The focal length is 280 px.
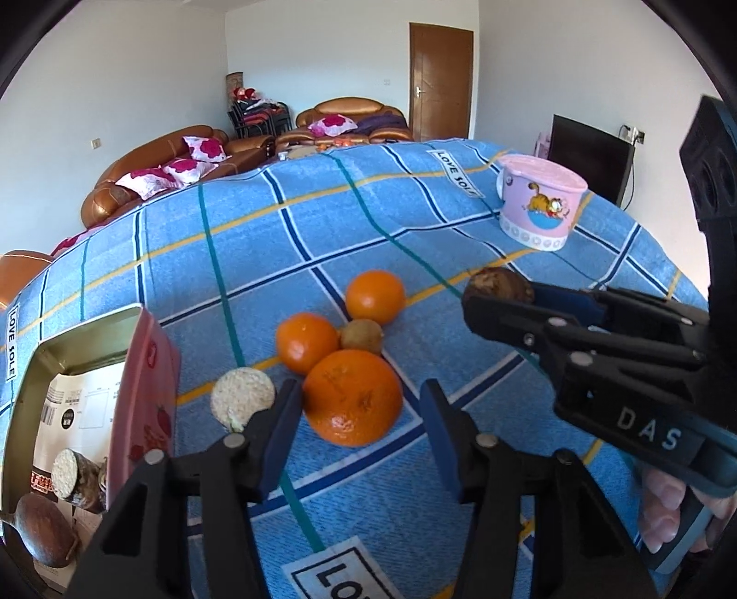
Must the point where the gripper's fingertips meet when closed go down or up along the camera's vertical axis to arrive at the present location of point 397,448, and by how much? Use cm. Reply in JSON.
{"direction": "down", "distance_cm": 3.0}

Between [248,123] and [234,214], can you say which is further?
[248,123]

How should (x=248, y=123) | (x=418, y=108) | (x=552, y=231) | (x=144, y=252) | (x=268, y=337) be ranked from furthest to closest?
(x=418, y=108), (x=248, y=123), (x=552, y=231), (x=144, y=252), (x=268, y=337)

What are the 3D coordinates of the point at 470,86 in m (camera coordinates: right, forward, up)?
(1.533, 2.719, 3.173)

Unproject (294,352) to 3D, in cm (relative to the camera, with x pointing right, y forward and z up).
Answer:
(-3.4, 14.2, -1.9)

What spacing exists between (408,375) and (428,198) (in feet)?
0.726

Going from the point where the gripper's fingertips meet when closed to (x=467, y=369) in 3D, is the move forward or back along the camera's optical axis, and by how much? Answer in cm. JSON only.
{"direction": "forward", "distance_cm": 2.5}

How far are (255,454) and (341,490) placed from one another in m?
0.060

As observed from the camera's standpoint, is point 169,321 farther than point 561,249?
No

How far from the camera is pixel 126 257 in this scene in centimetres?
20.4

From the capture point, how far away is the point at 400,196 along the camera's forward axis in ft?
0.937

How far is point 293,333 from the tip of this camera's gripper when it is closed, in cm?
4.5

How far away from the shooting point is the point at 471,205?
306 mm

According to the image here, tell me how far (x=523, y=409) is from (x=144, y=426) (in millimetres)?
201

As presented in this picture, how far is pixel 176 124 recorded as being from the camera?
2.047m

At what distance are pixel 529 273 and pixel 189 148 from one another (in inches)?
120.65

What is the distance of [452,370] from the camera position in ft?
0.510

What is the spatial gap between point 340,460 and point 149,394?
10.7cm

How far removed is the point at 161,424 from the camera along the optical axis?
0.117 metres

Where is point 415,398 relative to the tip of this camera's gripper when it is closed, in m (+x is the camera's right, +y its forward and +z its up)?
(0.030, 0.015, -0.010)

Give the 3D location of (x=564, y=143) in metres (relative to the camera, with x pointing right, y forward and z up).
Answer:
(1.277, 1.154, 1.075)

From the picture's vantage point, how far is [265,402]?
0.383 feet

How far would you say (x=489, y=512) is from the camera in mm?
47

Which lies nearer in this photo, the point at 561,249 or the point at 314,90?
the point at 561,249

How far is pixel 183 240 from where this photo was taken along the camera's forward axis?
8.85 inches

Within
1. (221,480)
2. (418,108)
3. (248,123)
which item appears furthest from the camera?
(418,108)

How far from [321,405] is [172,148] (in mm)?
3016
